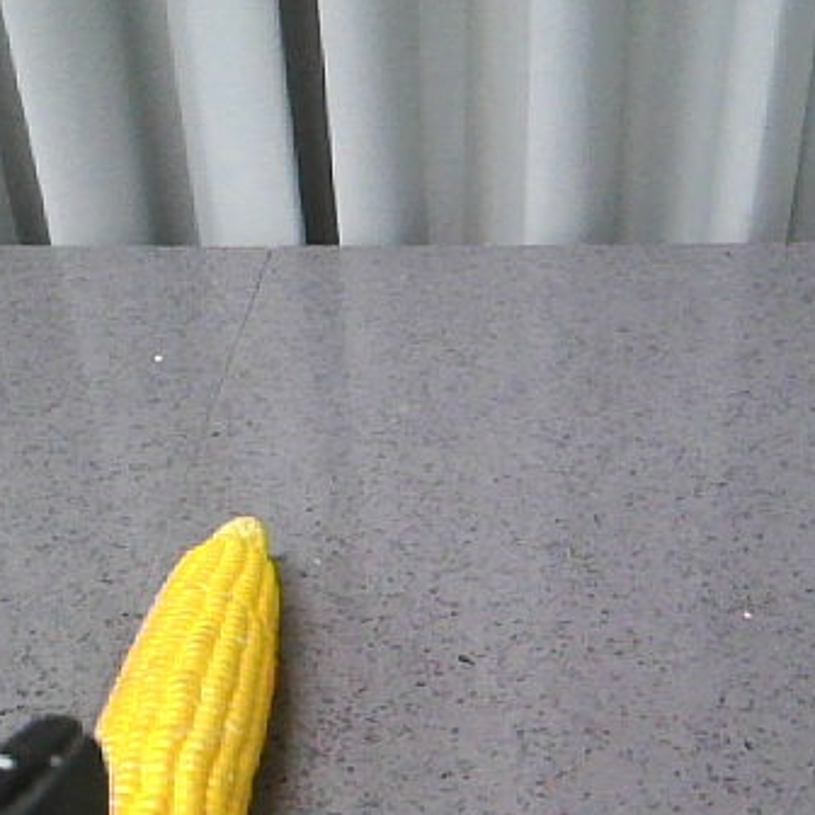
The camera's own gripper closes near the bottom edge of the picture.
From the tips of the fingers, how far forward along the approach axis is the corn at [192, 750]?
Around 18.0 cm forward.

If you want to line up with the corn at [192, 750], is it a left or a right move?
Left, that's it.

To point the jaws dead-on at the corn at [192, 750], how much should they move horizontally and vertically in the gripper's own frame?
You'd move 8.0 cm left and 11.6 cm down.

